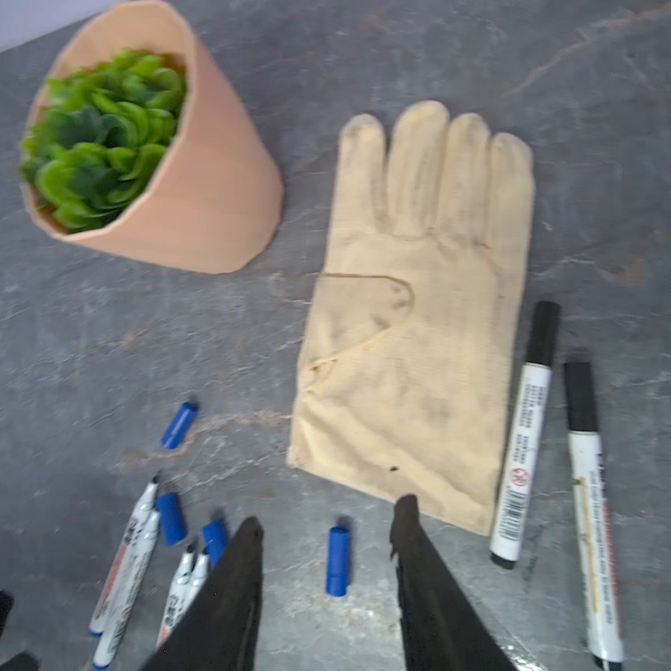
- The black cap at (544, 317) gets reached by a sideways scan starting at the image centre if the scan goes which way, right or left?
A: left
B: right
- B
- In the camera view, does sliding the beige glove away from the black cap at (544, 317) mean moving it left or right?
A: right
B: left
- B
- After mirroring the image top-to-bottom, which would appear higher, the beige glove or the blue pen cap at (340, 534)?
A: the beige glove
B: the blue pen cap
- B
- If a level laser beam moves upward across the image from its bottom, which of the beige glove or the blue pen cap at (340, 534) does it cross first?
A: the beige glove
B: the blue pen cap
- B
